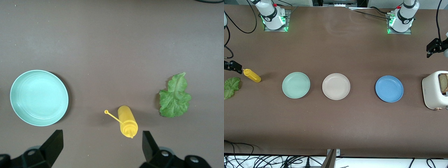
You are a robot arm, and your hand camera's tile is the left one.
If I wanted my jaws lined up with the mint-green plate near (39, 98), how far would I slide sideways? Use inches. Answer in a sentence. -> To be in line with the mint-green plate near (39, 98), the fingertips should slide 9.8 inches to the left.
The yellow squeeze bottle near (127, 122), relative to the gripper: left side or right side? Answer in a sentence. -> In this image, the yellow squeeze bottle near (127, 122) sits on the gripper's right.
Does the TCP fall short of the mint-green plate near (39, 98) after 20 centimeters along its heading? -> Yep.
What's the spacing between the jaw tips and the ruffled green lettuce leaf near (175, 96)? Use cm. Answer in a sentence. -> Measured from the fingertips, the ruffled green lettuce leaf near (175, 96) is 39.0 centimeters away.
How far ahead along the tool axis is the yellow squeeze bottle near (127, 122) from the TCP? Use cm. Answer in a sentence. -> Counting only the direction the gripper points, the yellow squeeze bottle near (127, 122) is ahead of the jaw tips by 18.9 centimeters.
